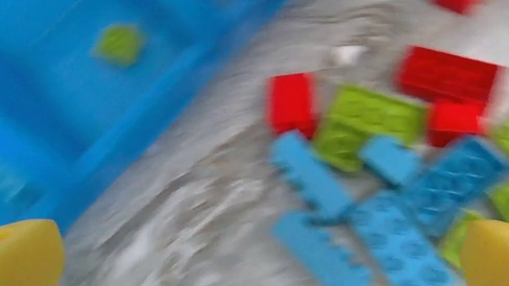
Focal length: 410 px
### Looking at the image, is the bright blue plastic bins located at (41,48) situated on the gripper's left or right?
left

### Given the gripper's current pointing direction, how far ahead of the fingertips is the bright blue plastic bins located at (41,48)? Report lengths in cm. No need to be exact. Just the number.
34

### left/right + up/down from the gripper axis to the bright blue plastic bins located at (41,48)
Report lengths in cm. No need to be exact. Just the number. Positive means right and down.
-24, 8

